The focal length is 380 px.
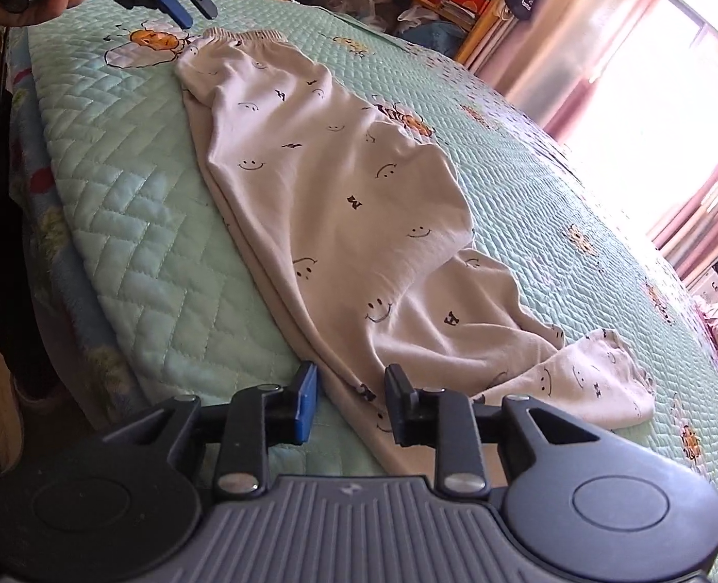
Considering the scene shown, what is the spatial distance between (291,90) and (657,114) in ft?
8.742

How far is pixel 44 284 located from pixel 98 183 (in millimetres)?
75

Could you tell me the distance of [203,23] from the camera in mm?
417

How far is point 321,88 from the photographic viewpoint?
354 mm

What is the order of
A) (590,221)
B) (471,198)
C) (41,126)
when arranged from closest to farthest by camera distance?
(41,126) → (471,198) → (590,221)

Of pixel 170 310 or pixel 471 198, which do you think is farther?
pixel 471 198

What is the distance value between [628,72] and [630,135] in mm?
426

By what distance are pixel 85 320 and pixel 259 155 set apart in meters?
0.162

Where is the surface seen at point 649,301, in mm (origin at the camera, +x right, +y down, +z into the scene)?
(581, 25, 612)

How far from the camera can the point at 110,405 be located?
0.480 ft

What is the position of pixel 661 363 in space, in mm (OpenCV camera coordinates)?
(449, 111, 437)

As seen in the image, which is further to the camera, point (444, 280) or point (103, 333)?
point (444, 280)

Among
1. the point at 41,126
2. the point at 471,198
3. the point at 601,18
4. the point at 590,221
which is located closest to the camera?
the point at 41,126

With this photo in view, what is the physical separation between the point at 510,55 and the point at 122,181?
258.6cm

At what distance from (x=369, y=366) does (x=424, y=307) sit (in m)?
0.067

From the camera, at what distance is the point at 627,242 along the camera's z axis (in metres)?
0.908

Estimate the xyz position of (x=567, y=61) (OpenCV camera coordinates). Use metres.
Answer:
(1.319, -1.423, 1.840)

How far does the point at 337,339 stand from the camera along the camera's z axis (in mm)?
187

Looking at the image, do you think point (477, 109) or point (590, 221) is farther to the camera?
point (477, 109)

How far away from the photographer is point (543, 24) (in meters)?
1.805

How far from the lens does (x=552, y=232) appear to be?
0.502 m

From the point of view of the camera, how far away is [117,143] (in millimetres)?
195

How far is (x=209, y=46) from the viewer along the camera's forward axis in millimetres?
313
